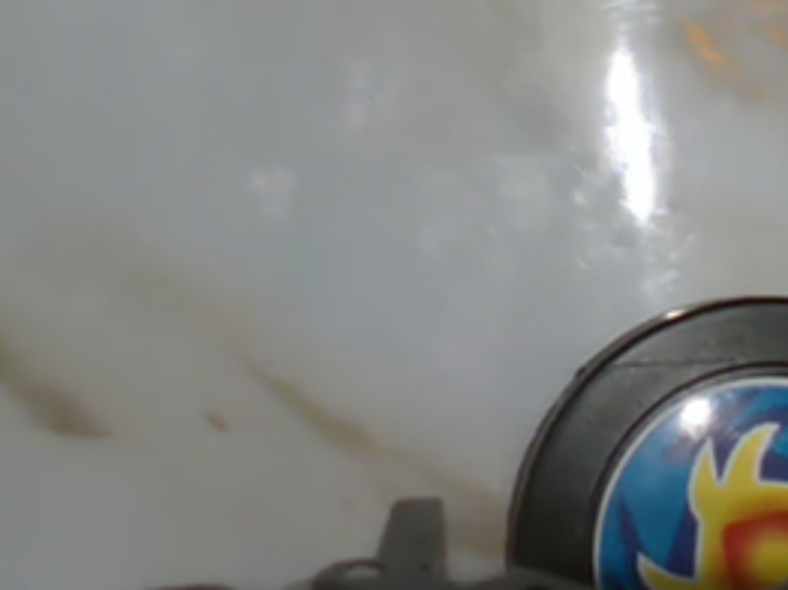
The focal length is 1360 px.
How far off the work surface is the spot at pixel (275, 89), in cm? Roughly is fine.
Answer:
Roughly 0 centimetres.
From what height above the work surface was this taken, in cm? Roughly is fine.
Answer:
Roughly 22 centimetres.
